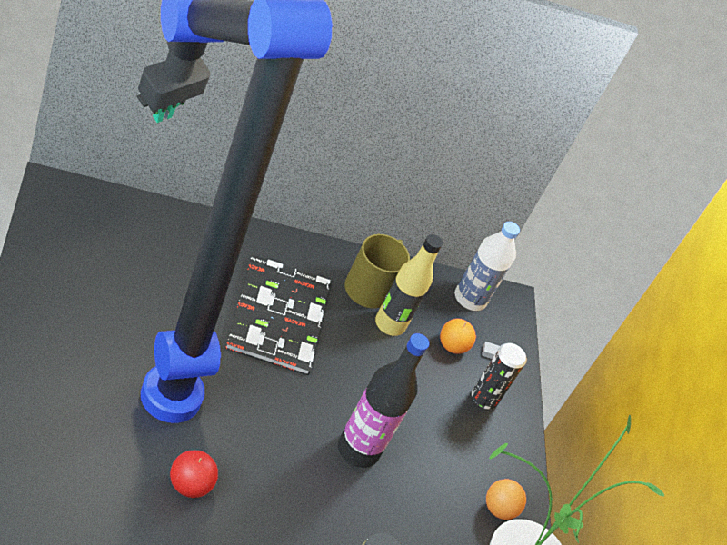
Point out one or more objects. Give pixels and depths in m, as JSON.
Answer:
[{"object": "bottle", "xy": [383, 407], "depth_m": 2.174}, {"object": "can", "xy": [499, 376], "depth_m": 2.396}]

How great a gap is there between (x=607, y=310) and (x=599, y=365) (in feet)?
3.260

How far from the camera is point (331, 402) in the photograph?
7.757ft

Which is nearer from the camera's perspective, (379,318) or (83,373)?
(83,373)

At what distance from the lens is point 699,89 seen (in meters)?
4.699

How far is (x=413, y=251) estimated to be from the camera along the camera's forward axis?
9.736 feet

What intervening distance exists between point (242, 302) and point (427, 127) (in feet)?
1.817

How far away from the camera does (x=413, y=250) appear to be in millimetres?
2965

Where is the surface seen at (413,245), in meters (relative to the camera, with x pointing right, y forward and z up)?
(0.106, 2.955, 0.058)

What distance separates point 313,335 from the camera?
2.434m

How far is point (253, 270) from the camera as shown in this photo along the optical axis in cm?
249.0

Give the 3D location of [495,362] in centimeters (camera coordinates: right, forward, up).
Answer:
(23.0, 239.0, -15.7)

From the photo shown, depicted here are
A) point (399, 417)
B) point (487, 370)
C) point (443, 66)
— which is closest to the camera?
point (399, 417)

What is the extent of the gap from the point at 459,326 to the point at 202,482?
61.3 cm

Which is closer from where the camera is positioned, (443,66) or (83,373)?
(83,373)

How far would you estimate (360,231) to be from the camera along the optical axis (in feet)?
9.603

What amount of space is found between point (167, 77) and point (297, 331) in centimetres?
54.7

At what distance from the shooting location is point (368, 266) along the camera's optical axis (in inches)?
97.19
